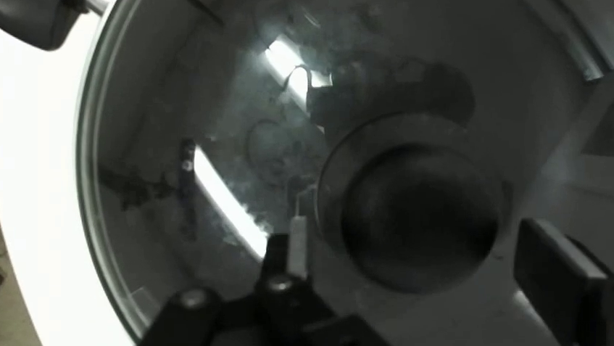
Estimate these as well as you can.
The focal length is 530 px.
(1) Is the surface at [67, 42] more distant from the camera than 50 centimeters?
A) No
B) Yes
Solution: A) No
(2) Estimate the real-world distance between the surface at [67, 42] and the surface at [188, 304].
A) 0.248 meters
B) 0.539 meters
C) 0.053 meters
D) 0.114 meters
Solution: A) 0.248 meters
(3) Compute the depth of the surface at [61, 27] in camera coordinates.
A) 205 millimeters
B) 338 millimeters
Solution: A) 205 millimeters
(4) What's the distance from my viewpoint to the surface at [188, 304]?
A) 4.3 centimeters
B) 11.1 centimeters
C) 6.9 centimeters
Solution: B) 11.1 centimeters
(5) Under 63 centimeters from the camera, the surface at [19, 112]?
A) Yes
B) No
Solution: A) Yes
